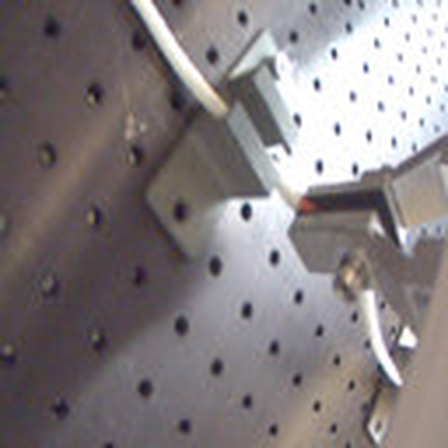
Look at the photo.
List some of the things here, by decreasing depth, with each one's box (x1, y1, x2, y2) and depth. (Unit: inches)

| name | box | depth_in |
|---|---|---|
| gray metal bracket | [147, 105, 276, 259] | 5.7 |
| white cable | [130, 0, 228, 119] | 5.3 |

